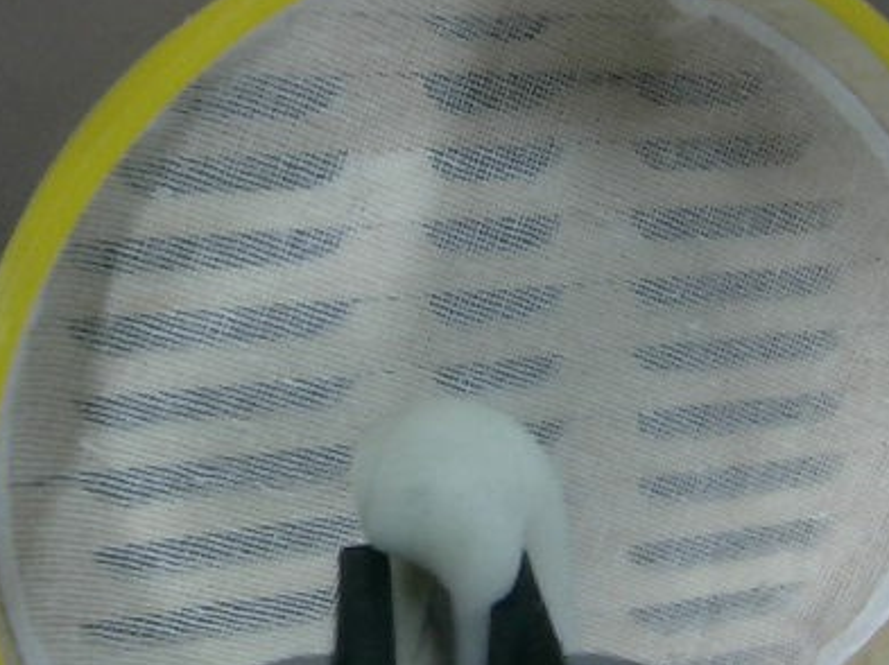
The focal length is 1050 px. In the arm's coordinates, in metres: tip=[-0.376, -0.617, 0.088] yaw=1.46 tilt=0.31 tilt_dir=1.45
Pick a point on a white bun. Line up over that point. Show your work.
White bun: at (455, 491)
Going straight down, the gripper lands at: (433, 619)
Offset right in the picture ≈ 0.006 m
Offset up in the picture ≈ 0.018 m
Picture right, in the arm's axes = (cos(yaw), sin(yaw)) = (cos(1.46), sin(1.46)) = (0.111, 0.994)
Picture up, in the arm's axes = (-sin(yaw), cos(yaw)) = (-0.994, 0.111)
Move = offset right × picture right + offset up × picture up = 0.006 × (0.111, 0.994) + 0.018 × (-0.994, 0.111) = (-0.017, 0.008) m
New position = tip + move = (-0.376, -0.617) + (-0.017, 0.008) = (-0.393, -0.609) m
Length of the move = √((-0.017)² + 0.008²) = 0.019 m
Lined up before the move (within 0.02 m)? 0.019 < 0.02, so yes
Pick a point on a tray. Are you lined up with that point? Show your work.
Tray: at (639, 261)
Going straight down, the gripper lands at: (433, 619)
Offset right in the picture ≈ 0.072 m
Offset up in the picture ≈ 0.044 m
Picture right, in the arm's axes = (cos(yaw), sin(yaw)) = (cos(1.46), sin(1.46)) = (0.111, 0.994)
Picture up, in the arm's axes = (-sin(yaw), cos(yaw)) = (-0.994, 0.111)
Move = offset right × picture right + offset up × picture up = 0.072 × (0.111, 0.994) + 0.044 × (-0.994, 0.111) = (-0.036, 0.076) m
New position = tip + move = (-0.376, -0.617) + (-0.036, 0.076) = (-0.412, -0.541) m
Length of the move = √((-0.036)² + 0.076²) = 0.084 m
Lined up (within 0.02 m)? 0.084 ≥ 0.02, so no
